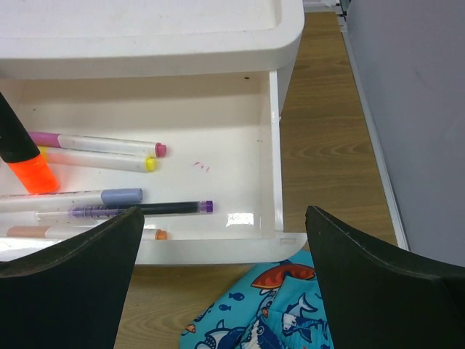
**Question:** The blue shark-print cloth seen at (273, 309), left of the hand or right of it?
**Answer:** Right.

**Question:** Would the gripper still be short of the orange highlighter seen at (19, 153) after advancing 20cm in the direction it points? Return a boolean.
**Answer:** False

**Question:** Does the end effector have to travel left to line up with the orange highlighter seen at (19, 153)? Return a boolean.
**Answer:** True

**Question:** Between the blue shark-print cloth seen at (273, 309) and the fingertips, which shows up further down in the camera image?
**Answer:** The blue shark-print cloth seen at (273, 309).

